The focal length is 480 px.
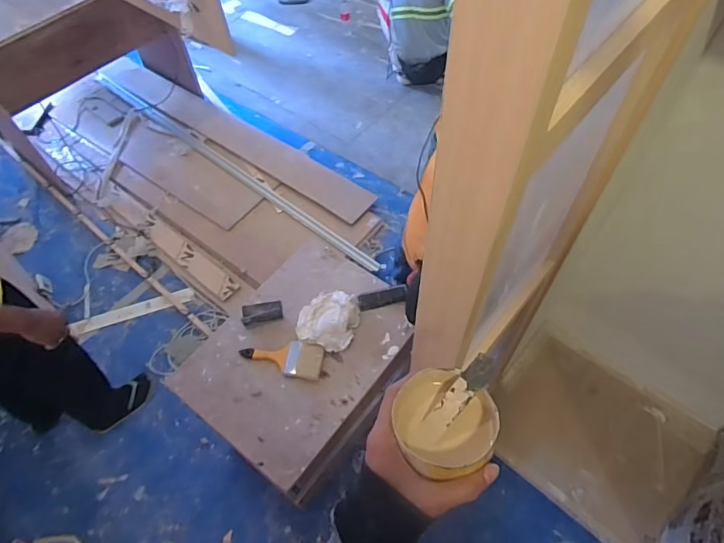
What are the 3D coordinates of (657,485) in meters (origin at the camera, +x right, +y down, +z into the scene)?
(1.057, 0.766, 1.724)

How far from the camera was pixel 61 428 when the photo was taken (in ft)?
6.022

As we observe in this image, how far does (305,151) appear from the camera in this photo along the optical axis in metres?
2.669

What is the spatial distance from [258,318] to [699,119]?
61.78 inches

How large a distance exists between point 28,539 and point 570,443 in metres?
1.934

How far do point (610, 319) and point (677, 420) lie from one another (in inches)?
17.69

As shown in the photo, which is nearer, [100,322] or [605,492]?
[605,492]

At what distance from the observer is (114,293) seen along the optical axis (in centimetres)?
222.7

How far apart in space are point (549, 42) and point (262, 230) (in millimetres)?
2152

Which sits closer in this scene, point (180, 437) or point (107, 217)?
point (180, 437)

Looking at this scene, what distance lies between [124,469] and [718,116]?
93.02 inches

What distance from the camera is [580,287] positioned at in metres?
2.054

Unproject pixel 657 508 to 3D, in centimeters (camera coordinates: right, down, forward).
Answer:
(103.9, 83.3, 169.1)

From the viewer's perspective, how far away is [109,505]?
1687mm

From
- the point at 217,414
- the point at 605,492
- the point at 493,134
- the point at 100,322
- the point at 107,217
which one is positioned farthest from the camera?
the point at 107,217

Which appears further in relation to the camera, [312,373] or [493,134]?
[312,373]

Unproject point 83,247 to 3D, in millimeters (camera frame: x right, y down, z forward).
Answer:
(-1359, -119, 2346)

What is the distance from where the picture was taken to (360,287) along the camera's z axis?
147.5 centimetres

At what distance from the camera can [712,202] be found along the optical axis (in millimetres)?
1690

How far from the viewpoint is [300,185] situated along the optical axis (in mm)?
2522

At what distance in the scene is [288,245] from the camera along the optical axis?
2295 mm

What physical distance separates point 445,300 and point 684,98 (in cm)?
152.4

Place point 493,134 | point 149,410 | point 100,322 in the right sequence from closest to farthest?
point 493,134, point 149,410, point 100,322
